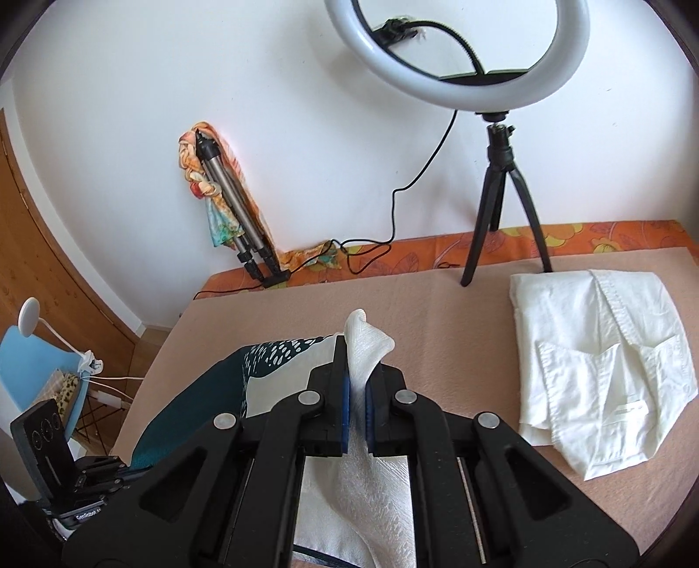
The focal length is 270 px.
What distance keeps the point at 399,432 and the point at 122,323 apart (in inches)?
76.01

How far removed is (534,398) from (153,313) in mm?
1601

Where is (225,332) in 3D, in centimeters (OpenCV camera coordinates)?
(-24.0, 10.8, 46.9)

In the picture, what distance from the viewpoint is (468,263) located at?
0.33 meters

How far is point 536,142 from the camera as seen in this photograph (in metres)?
0.28

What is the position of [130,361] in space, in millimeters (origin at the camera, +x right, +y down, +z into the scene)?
(-1411, 548, 1233)

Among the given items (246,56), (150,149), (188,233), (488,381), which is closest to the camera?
(488,381)

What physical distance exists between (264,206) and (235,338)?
0.25 m

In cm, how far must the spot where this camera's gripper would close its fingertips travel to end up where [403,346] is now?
19.7

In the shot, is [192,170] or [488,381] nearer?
[488,381]

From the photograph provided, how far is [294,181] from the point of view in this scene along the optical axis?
44.1 cm

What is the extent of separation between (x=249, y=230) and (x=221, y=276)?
0.913 ft

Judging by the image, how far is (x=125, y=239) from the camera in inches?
28.81

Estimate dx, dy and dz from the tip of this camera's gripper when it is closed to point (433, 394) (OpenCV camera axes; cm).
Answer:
(8.5, 8.7, 12.2)

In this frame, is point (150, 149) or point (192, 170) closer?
point (192, 170)

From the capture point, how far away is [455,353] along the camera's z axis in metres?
0.28

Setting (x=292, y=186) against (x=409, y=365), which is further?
(x=292, y=186)

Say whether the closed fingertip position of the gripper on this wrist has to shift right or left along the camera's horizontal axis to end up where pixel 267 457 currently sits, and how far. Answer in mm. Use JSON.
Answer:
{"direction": "left", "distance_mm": 22}

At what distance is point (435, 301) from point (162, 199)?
663mm

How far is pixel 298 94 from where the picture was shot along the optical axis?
32.6 centimetres

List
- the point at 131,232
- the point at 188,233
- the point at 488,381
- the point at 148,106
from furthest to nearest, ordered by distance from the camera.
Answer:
the point at 131,232
the point at 188,233
the point at 148,106
the point at 488,381

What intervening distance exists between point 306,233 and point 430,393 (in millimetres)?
378

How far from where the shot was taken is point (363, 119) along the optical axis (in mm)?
338

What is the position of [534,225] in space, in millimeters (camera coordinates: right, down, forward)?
(227, -62, 273)

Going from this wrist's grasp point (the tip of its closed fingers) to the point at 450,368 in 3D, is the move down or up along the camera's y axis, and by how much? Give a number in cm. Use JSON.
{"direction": "down", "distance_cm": 6.3}

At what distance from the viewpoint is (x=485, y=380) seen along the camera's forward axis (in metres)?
0.24

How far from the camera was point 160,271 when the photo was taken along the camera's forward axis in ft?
2.66
